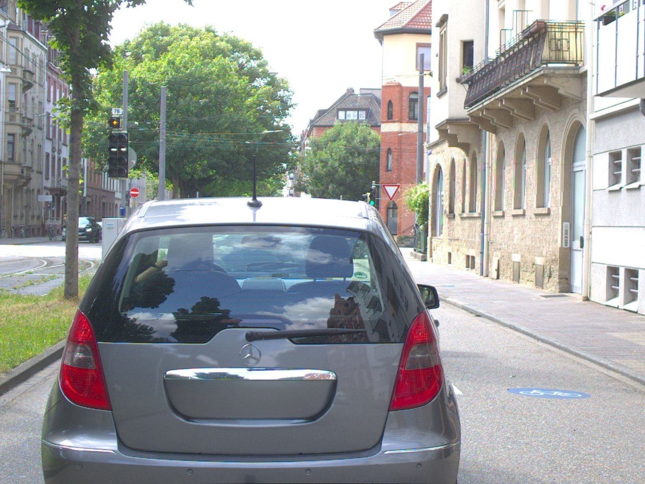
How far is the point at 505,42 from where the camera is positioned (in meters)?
38.9

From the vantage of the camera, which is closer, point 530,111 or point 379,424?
point 379,424

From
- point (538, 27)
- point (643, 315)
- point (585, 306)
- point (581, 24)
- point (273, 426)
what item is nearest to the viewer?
point (273, 426)

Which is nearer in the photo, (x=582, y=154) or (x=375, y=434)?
(x=375, y=434)

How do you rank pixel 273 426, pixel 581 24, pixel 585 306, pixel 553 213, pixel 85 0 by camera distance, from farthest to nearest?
pixel 553 213 > pixel 581 24 > pixel 585 306 > pixel 85 0 > pixel 273 426

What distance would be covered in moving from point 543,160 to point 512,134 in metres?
4.36

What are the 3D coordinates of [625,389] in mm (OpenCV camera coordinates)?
(2899, 1400, 13252)

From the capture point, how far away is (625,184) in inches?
995

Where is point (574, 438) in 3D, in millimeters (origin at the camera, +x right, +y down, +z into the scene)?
(1814, 1405, 9975)

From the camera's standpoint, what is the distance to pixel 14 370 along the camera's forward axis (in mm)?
12576

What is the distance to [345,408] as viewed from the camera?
548cm

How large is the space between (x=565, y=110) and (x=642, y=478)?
2236cm

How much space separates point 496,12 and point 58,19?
21493 millimetres

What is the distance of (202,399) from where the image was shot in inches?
214

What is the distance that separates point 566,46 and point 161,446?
76.3 feet

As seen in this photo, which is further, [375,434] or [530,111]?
[530,111]

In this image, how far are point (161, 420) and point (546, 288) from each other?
26.6 m

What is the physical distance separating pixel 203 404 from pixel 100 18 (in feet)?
56.5

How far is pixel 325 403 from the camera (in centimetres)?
546

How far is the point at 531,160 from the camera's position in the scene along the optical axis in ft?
116

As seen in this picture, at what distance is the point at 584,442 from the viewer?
973 centimetres

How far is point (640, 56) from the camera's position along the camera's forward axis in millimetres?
19816

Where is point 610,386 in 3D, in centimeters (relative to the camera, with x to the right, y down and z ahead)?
(279, 139, 1342)
